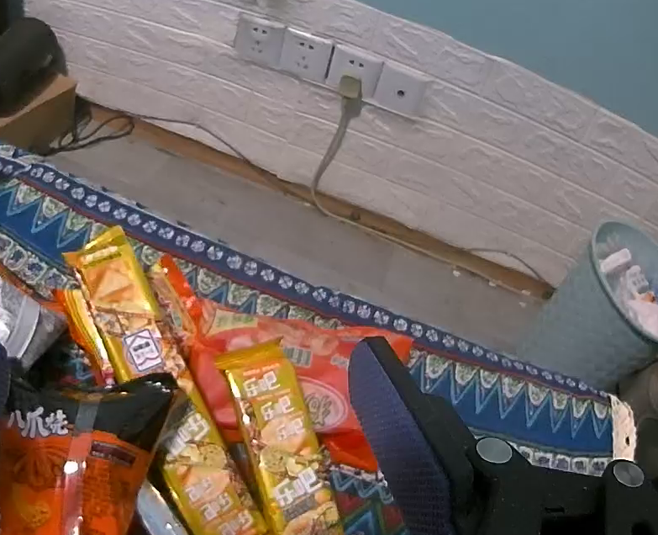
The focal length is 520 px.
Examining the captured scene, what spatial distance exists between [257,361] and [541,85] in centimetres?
67.6

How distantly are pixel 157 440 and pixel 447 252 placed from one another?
83.2 centimetres

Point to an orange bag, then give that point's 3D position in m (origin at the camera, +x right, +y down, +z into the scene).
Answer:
(67, 500), at (-0.114, 0.114, 0.204)

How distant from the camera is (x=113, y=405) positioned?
0.792ft

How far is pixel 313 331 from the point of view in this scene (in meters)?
0.349

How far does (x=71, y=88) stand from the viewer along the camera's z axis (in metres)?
0.913

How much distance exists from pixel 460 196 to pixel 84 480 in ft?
2.730

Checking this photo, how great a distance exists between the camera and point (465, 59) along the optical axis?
0.752 m

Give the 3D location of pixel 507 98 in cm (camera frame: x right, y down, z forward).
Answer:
(30.1, -25.5, 77.7)

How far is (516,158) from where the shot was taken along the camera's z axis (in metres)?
0.848

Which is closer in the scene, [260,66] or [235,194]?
[260,66]

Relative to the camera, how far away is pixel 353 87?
33.03 inches

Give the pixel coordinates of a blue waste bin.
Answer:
(631,288)

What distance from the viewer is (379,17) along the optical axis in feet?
2.428

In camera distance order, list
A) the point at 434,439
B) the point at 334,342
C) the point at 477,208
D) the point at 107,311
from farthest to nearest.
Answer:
1. the point at 477,208
2. the point at 334,342
3. the point at 107,311
4. the point at 434,439

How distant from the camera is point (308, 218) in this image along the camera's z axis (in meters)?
0.995

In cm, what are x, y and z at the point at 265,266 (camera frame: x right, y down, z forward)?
(-4.9, -0.1, 39.8)

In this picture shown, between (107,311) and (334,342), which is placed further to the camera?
(334,342)

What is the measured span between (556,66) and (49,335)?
2.531 ft
